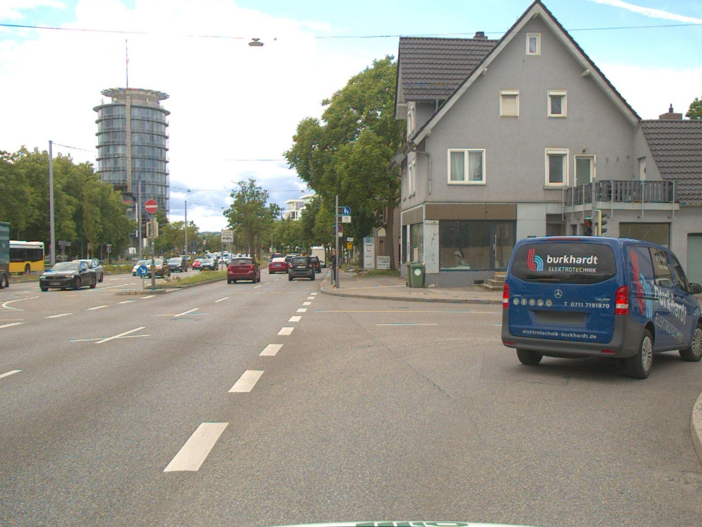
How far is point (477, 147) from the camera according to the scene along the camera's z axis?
1224 inches

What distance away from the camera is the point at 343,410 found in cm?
716

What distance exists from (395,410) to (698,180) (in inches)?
997

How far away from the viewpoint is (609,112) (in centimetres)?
3122

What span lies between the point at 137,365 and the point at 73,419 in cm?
319

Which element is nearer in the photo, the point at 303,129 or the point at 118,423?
the point at 118,423

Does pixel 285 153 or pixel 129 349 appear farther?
pixel 285 153

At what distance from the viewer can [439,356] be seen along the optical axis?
11.2m

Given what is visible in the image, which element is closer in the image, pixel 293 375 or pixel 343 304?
pixel 293 375

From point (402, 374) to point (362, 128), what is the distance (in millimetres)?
39860

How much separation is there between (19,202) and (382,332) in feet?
234

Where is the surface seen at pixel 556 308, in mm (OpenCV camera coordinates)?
(2741, 581, 9386)

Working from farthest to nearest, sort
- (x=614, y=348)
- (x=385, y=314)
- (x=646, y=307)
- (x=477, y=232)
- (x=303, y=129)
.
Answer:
(x=303, y=129)
(x=477, y=232)
(x=385, y=314)
(x=646, y=307)
(x=614, y=348)

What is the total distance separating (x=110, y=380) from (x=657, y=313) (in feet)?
24.3

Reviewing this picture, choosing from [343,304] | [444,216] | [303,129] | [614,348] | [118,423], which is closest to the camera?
[118,423]

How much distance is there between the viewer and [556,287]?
935 centimetres

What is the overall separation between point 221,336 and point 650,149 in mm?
22778

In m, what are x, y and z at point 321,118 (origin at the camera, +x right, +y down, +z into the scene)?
(-2.19, -10.20, 52.36)

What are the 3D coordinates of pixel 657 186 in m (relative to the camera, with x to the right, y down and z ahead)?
(11.85, -2.83, 26.96)

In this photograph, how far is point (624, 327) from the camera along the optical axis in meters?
8.90

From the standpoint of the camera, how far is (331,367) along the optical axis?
391 inches

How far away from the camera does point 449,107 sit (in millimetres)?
30488

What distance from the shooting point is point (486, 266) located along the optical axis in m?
31.8
